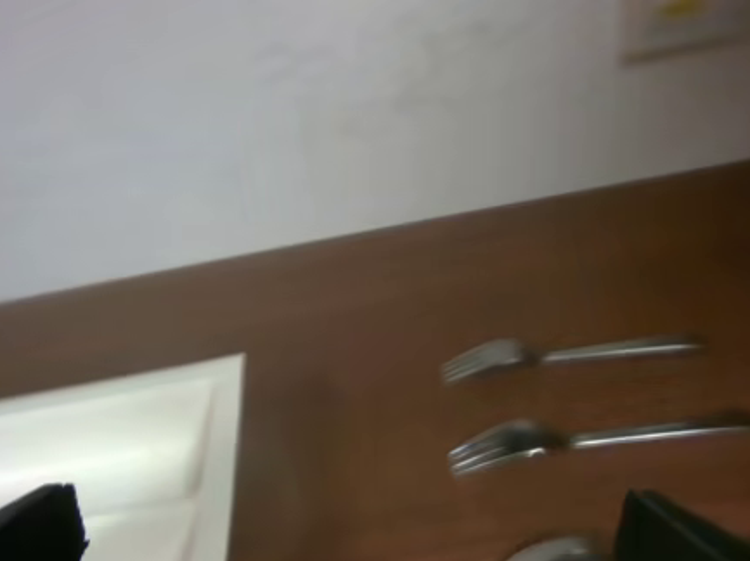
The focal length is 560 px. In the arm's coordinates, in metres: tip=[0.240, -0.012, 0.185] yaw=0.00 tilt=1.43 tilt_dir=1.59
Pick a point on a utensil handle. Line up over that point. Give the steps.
Utensil handle: pixel (735, 421)
Spot straight below the gripper: below the image
Error right in the image: about 0.206 m
Error up in the image: about 0.186 m
Image right, in the arm's axes = (cos(yaw), sin(yaw)) = (cos(0.00), sin(0.00)) = (1.000, 0.000)
Image up, in the arm's axes = (-sin(yaw), cos(yaw)) = (0.000, 1.000)
Move = error right * image right + error up * image up = 0.206 * (1.000, 0.000) + 0.186 * (0.000, 1.000) = (0.206, 0.186) m
Goal = tip + move = (0.240, -0.012) + (0.206, 0.186) = (0.446, 0.174) m
Distance to move = sqrt(0.206^2 + 0.186^2) = 0.278 m
Lined up before the move (within 0.02 m)? 0.278 >= 0.02, so no
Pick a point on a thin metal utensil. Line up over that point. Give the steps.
Thin metal utensil: pixel (504, 354)
Spot straight below the gripper: below the image
Error right in the image: about 0.089 m
Error up in the image: about 0.277 m
Image right, in the arm's axes = (cos(yaw), sin(yaw)) = (cos(0.00), sin(0.00)) = (1.000, 0.000)
Image up, in the arm's axes = (-sin(yaw), cos(yaw)) = (0.000, 1.000)
Move = error right * image right + error up * image up = 0.089 * (1.000, 0.000) + 0.277 * (0.000, 1.000) = (0.089, 0.277) m
Goal = tip + move = (0.240, -0.012) + (0.089, 0.277) = (0.329, 0.265) m
Distance to move = sqrt(0.089^2 + 0.277^2) = 0.291 m
Lined up before the move (within 0.02 m)? 0.291 >= 0.02, so no
